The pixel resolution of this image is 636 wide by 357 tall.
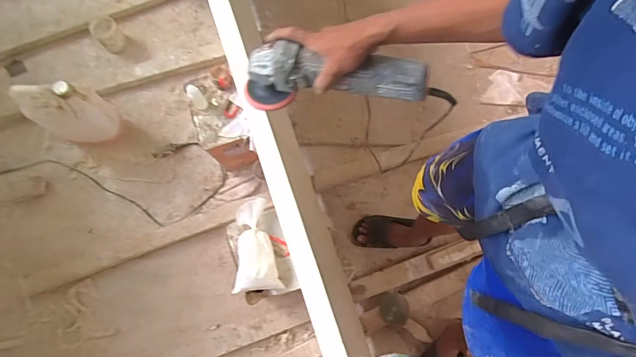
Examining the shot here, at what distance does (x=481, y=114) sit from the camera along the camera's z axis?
4.782 ft

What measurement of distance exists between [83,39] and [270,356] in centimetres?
141.5

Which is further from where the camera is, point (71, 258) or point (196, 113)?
point (71, 258)

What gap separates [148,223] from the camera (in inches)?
52.41

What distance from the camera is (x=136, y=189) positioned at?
138.0 centimetres

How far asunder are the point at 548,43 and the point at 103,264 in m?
1.358

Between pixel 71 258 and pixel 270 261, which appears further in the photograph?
pixel 71 258

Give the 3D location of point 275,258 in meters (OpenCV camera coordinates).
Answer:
(-0.116, 0.217, 1.030)

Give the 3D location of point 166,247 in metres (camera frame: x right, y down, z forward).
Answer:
(-0.512, 0.235, 1.291)

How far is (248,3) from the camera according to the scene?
152.9cm

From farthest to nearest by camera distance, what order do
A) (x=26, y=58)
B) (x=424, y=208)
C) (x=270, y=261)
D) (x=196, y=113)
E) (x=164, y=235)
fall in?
(x=26, y=58) → (x=164, y=235) → (x=196, y=113) → (x=270, y=261) → (x=424, y=208)

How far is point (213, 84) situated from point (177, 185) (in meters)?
0.423

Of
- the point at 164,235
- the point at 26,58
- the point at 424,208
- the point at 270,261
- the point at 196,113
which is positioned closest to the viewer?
the point at 424,208

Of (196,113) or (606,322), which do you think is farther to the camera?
(196,113)

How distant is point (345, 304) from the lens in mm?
1254

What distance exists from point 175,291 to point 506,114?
137.5cm

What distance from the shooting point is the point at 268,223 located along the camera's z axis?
107.9cm

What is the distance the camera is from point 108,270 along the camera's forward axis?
4.181ft

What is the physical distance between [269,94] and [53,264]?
1.140m

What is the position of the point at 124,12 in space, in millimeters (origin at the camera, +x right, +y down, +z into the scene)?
(-768, -658, 1512)

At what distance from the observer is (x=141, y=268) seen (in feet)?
4.224

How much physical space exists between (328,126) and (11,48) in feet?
4.340

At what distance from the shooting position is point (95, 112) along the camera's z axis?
122.3 cm
